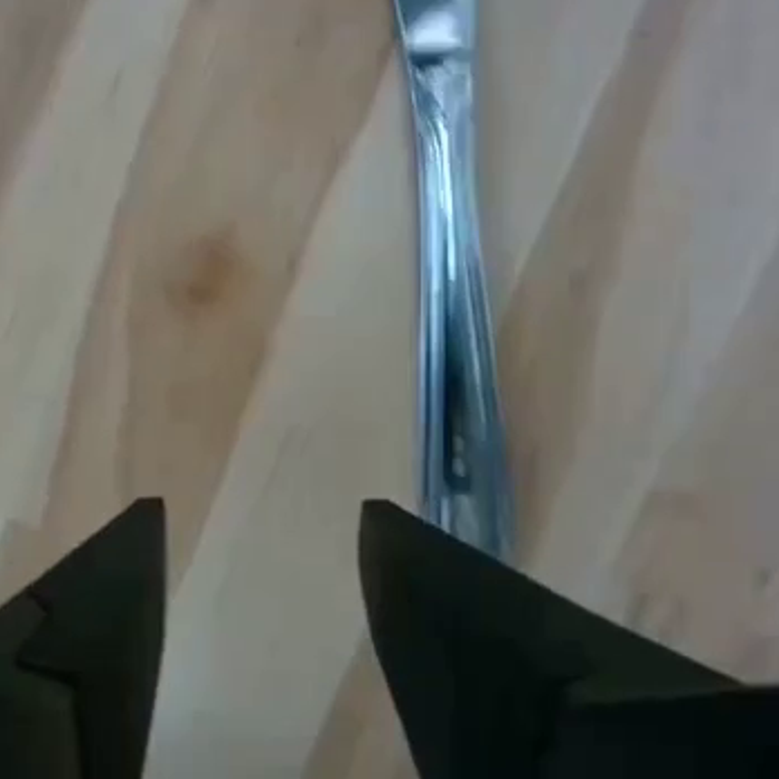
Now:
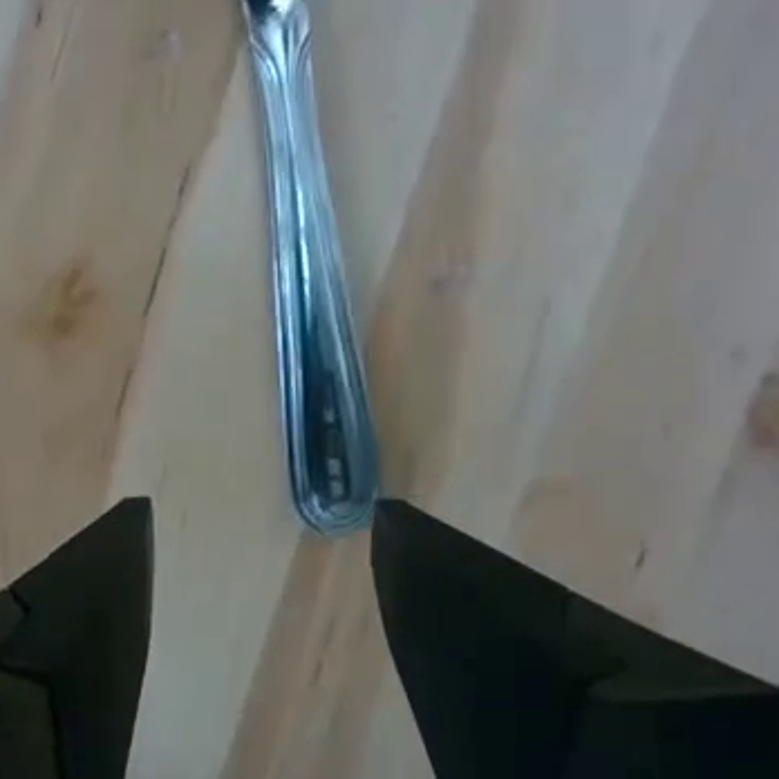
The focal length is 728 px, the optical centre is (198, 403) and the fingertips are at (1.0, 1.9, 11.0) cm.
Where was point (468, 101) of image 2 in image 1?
[626, 101]
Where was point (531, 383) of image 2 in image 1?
[664, 391]
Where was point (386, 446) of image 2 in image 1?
[513, 447]
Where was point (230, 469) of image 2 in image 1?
[355, 443]
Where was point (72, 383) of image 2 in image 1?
[206, 349]
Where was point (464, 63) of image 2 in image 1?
[625, 63]
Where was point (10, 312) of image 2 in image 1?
[152, 275]
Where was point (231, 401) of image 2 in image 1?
[363, 379]
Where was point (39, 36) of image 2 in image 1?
[202, 19]
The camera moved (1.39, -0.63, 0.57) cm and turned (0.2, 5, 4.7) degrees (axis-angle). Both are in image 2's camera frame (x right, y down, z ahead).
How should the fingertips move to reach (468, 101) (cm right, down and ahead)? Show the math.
Same point in image 1: (626, 101)
Lens distortion: small
Without the rotation = (626, 101) rotated by (-0.2, -5, -4.7) degrees = (520, 87)
Parallax in x = 520 - 468 = 52 px
Pixels from centre = 520 - 198 = 322 px
Depth = (focal length * move right - pixels from centre * move ahead) / parallax = (728 * 1.39 - 322 * 0.57) / 52 = (1011.92 - 183.54) / 52 = 828.38 / 52 = 15.9 cm
Right of the camera = (x - centre x) * depth / focal length = (468 - 198) * 15.9 / 728 = 5.9 cm
Down from the camera = (y - centre y) * depth / focal length = (101 - 403) * 15.9 / 728 = -6.6 cm
From the fingertips = (right, down, depth) - fingertips = (5.9, -6.6, 15.9) - (1.0, 1.9, 11.0) = (4.9, -8.5, 4.9) cm
Would the fingertips close on that exact spot? no
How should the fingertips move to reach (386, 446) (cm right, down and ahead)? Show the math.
Same point in image 1: (513, 447)
Lens distortion: small
Without the rotation = (513, 447) rotated by (-0.2, -5, -4.7) degrees = (443, 425)
Parallax in x = 443 - 386 = 57 px
Pixels from centre = 443 - 198 = 245 px
Depth = (focal length * move right - pixels from centre * move ahead) / parallax = (728 * 1.39 - 245 * 0.57) / 57 = (1011.92 - 139.65) / 57 = 872.27 / 57 = 15.3 cm
Right of the camera = (x - centre x) * depth / focal length = (386 - 198) * 15.3 / 728 = 4.0 cm
Down from the camera = (y - centre y) * depth / focal length = (446 - 403) * 15.3 / 728 = 0.9 cm
From the fingertips = (right, down, depth) - fingertips = (4.0, 0.9, 15.3) - (1.0, 1.9, 11.0) = (3.0, -1.0, 4.3) cm
Would the fingertips close on that exact spot? no
